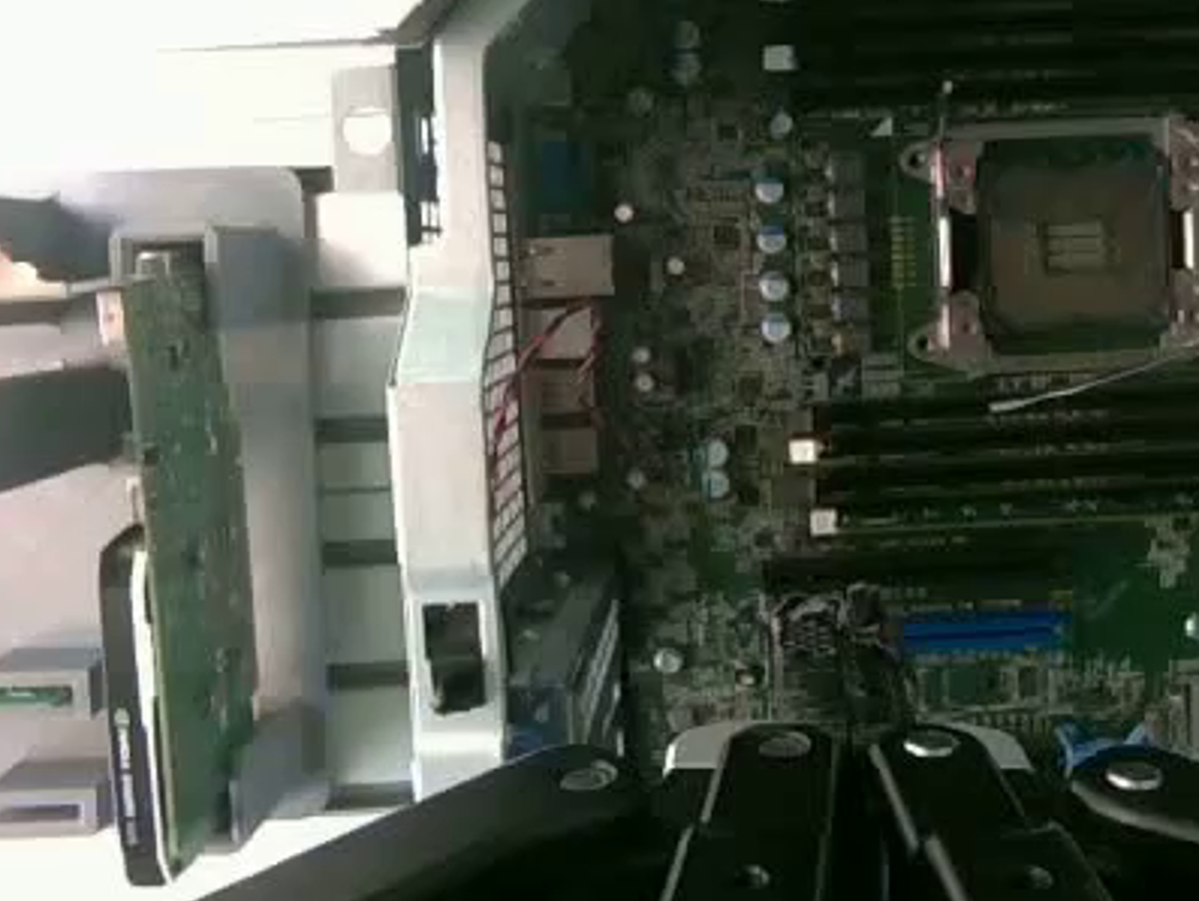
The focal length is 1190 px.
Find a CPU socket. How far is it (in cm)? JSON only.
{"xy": [1067, 218], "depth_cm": 36.1}
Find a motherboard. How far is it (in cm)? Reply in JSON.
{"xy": [1019, 323], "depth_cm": 36.1}
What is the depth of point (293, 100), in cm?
37.3
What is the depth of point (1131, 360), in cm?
36.2
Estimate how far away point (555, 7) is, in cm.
27.2
